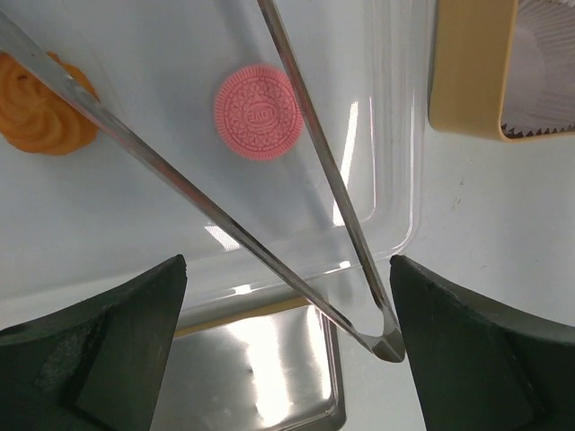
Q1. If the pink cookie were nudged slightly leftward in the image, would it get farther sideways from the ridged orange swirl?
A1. No.

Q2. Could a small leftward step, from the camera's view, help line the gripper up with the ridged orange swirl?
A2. Yes.

